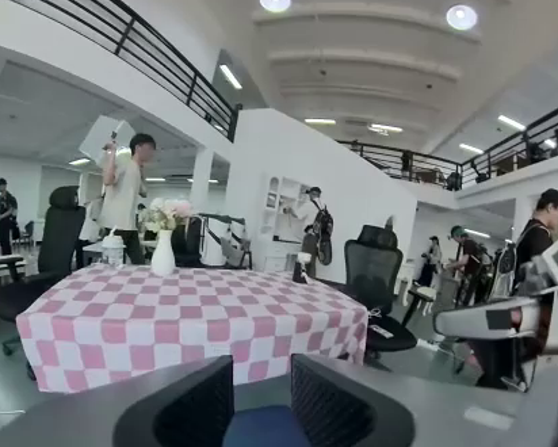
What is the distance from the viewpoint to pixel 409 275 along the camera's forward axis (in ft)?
11.15

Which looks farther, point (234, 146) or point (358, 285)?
point (234, 146)

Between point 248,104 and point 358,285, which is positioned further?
point 248,104

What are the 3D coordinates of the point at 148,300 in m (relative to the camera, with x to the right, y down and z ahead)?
(-0.411, 0.231, 0.536)

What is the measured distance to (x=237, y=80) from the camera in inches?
190.44

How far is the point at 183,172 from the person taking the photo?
213.17 inches

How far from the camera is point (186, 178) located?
556.2 cm

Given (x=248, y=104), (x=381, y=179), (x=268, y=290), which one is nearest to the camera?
(x=268, y=290)

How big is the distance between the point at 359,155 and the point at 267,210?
144.79 inches

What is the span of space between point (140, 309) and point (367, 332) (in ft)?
4.26

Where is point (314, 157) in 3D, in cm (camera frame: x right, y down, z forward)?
(72.2, -133.1, 410.4)

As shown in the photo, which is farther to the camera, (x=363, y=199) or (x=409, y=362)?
(x=363, y=199)

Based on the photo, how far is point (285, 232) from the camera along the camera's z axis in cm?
382.4

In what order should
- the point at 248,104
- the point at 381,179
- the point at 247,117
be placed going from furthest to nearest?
1. the point at 248,104
2. the point at 247,117
3. the point at 381,179

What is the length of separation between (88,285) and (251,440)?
2.423ft

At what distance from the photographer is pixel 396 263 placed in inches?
62.89

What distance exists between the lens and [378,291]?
5.088ft

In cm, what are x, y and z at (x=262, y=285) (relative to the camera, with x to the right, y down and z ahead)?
(-7.7, 28.3, 90.4)

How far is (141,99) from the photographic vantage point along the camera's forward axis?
2191mm

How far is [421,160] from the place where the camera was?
17.928ft

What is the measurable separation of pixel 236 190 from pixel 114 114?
2683mm

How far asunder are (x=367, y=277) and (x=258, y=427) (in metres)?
1.41

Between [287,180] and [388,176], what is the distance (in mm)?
2032
